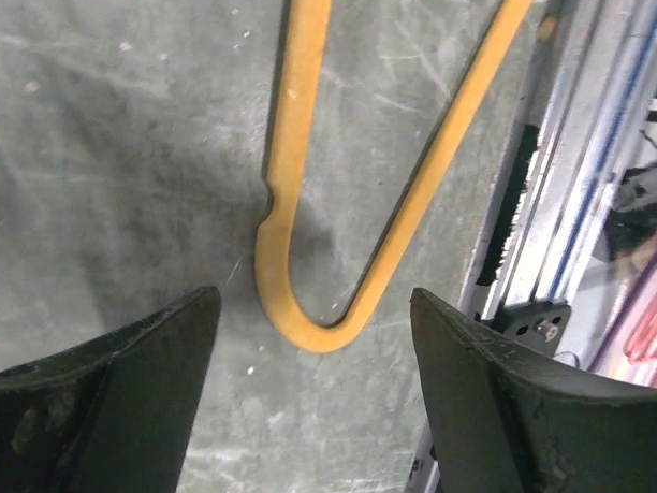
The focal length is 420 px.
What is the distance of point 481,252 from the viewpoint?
228mm

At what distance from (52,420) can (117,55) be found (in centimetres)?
9.0

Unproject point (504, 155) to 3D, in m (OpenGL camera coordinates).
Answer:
(0.085, 0.044, -0.202)

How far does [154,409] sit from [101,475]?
0.024 metres

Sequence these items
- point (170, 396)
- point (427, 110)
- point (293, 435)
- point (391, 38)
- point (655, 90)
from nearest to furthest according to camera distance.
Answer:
point (170, 396) → point (391, 38) → point (427, 110) → point (293, 435) → point (655, 90)

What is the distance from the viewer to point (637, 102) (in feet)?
0.763

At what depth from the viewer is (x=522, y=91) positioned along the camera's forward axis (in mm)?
192

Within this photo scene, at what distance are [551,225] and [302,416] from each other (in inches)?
6.93

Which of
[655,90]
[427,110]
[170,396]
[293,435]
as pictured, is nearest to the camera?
[170,396]

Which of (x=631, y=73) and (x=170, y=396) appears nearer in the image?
(x=170, y=396)

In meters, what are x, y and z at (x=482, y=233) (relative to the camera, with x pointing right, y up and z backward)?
(0.081, 0.007, -0.220)

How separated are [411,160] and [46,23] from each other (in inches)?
5.00

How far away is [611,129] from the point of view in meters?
0.232

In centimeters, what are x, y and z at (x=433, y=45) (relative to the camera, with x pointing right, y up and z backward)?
(3.9, 7.5, -15.6)

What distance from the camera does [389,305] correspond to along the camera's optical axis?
0.203 meters

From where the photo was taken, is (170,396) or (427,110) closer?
(170,396)

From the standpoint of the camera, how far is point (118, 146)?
0.390 feet

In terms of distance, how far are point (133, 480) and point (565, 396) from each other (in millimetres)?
96

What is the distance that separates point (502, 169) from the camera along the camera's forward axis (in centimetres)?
20.6

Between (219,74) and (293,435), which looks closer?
(219,74)

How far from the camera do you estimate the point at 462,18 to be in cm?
15.8

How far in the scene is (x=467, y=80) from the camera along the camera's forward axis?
0.169m

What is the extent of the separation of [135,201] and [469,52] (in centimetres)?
13.7
